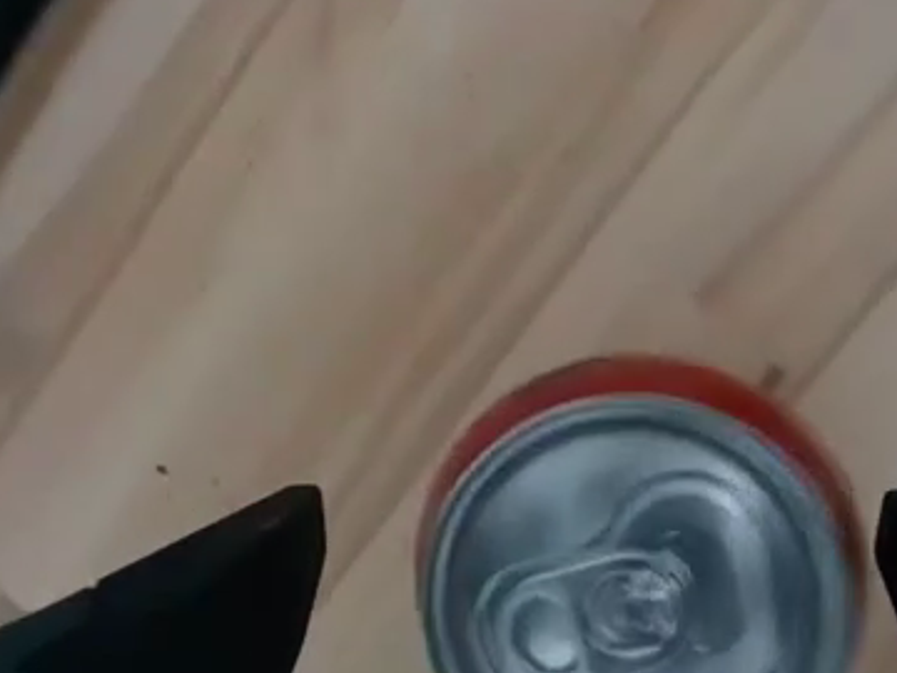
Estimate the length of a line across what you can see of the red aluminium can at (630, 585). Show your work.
Actual size ≈ 5.5 cm
Edge pixels: (420, 533), (853, 641)
Apparent size = √((853 − 420)² + (641 − 533)²) = 446 px
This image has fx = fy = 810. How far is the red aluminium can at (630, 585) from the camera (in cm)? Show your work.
Distance from the camera = focal length × actual size ÷ apparent size = 810 × 5.5 ÷ 446 = 10.0 cm
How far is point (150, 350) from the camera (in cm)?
24.0
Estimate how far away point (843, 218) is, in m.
0.210
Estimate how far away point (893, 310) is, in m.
0.209
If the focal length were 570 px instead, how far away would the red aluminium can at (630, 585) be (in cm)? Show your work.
Distance from the camera = focal length × actual size ÷ apparent size = 570 × 5.5 ÷ 446 = 7.0 cm
